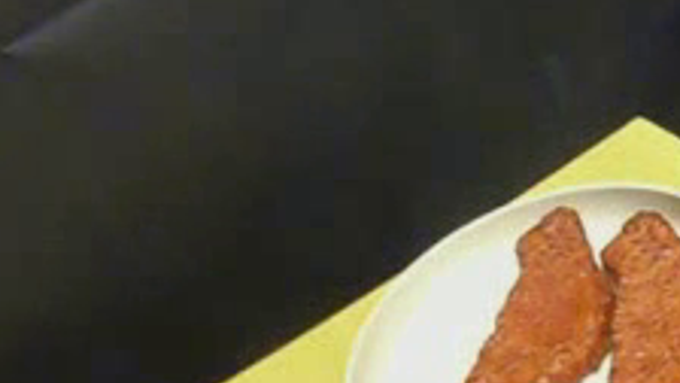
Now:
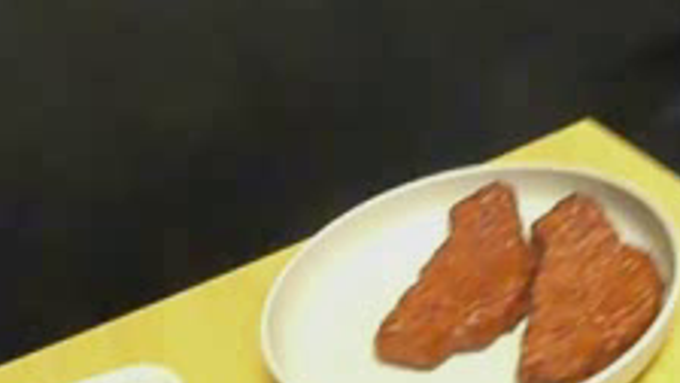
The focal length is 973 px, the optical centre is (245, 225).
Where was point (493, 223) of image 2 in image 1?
[562, 254]
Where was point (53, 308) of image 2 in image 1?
out of view
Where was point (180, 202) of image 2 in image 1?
[248, 259]
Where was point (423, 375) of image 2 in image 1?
out of view
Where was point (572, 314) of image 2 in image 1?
[656, 349]
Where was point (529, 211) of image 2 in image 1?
[597, 236]
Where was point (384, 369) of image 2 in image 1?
out of view
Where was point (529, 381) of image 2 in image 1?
out of view
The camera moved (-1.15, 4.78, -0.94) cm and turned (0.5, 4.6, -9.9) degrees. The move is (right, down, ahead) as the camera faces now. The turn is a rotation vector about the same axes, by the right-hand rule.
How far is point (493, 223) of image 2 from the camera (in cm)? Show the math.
Match in image 1: (562, 254)
Lens distortion: too large to triangulate
Depth: about 49.0 cm
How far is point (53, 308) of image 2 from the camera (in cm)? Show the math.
Match in image 1: out of view, so can't triangulate
Depth: about 70.3 cm
